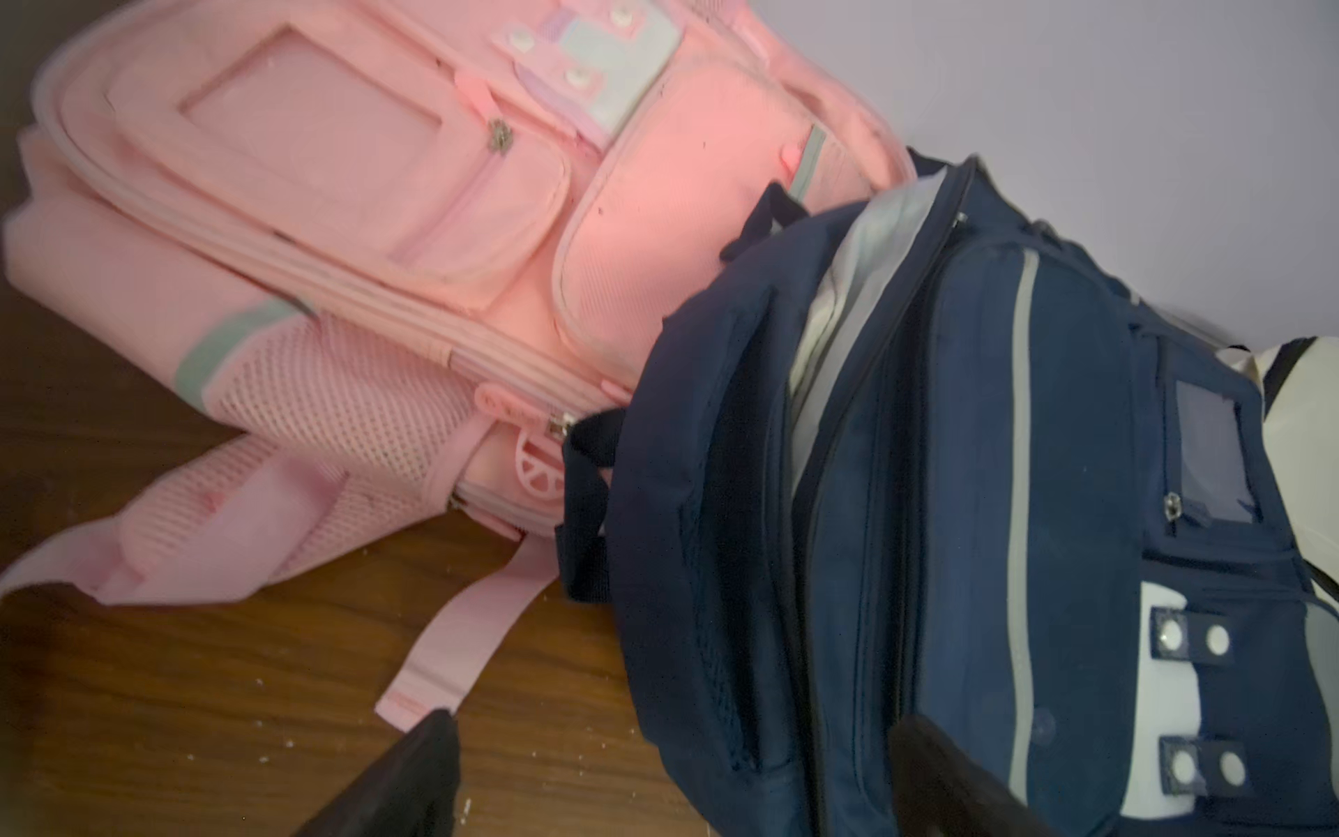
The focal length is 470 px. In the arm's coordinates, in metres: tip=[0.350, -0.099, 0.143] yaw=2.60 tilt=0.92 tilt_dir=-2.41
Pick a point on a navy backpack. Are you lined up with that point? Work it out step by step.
Navy backpack: pixel (941, 503)
Going straight down, the gripper lands at: (563, 666)
Gap right in the image ~ 0.105 m
Gap up in the image ~ 0.049 m
Image right, in the arm's axes = (cos(yaw), sin(yaw)) = (cos(2.60), sin(2.60)) = (-0.857, 0.516)
Image up, in the arm's axes = (-sin(yaw), cos(yaw)) = (-0.516, -0.857)
Move = gap right * image right + gap up * image up = 0.105 * (-0.857, 0.516) + 0.049 * (-0.516, -0.857) = (-0.115, 0.012) m
Goal = tip + move = (0.350, -0.099) + (-0.115, 0.012) = (0.235, -0.087) m
Distance to move = sqrt((-0.115)**2 + 0.012**2) = 0.116 m
Lined up (within 0.02 m)? 0.116 >= 0.02, so no
